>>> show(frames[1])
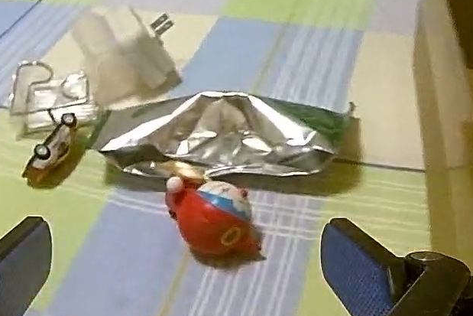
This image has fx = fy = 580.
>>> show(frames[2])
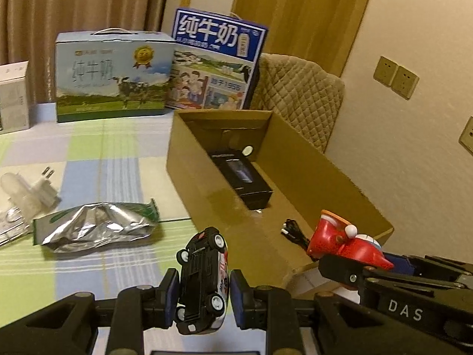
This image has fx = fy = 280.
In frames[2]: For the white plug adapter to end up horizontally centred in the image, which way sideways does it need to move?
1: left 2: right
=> 2
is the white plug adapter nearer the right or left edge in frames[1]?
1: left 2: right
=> 1
